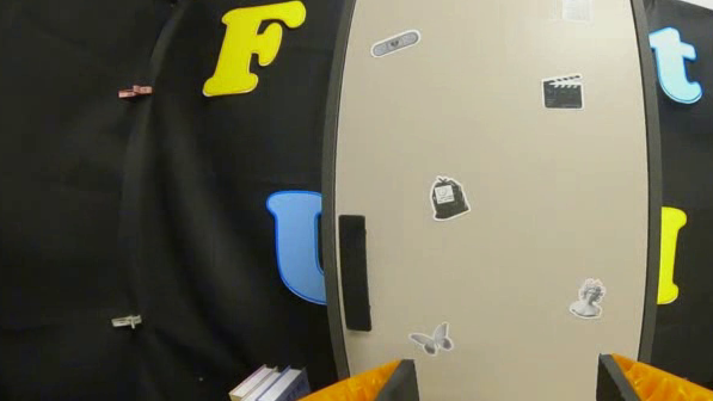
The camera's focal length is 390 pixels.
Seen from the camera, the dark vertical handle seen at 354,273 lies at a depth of 17.9 in.
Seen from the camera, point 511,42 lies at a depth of 15.8 in.
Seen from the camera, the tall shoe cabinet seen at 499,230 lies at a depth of 16.0 in.
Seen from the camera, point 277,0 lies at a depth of 38.5 in.
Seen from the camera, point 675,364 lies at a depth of 30.7 in.
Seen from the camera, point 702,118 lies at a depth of 29.9 in.
